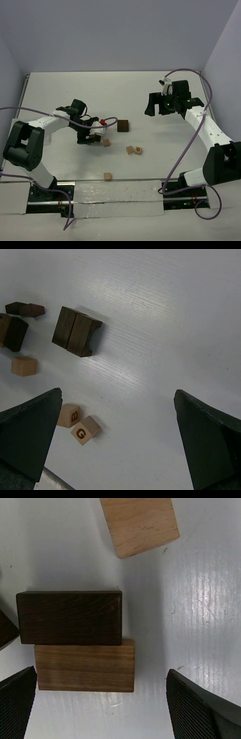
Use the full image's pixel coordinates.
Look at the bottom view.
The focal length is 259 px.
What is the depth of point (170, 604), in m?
0.152
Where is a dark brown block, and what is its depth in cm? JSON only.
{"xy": [68, 617], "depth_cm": 14.4}
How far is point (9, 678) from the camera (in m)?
0.127
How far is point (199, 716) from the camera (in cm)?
9.4
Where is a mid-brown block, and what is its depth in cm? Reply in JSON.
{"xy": [84, 667], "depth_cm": 15.1}
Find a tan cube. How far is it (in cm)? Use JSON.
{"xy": [138, 517], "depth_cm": 11.2}
